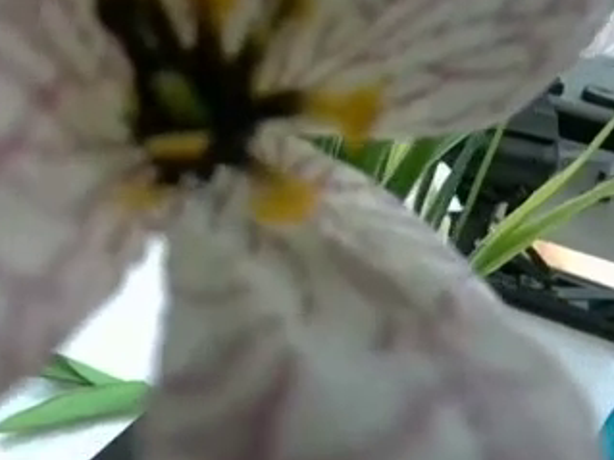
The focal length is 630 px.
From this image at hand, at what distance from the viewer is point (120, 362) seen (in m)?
0.385

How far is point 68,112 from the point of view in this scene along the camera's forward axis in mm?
54

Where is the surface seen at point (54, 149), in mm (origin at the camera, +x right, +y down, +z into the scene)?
(-22, -7, 53)

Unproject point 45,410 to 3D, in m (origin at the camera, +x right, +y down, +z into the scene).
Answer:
(-0.144, 0.101, 0.325)

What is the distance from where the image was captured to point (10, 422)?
31.3cm

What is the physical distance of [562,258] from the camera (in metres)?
0.674

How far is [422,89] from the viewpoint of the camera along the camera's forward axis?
0.234 feet

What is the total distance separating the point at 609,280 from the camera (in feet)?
2.074

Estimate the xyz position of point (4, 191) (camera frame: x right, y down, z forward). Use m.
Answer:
(-0.025, -0.003, 0.048)

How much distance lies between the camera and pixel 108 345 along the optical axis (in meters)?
0.395

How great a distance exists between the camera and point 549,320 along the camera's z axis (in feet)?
1.892

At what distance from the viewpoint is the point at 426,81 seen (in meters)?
0.071
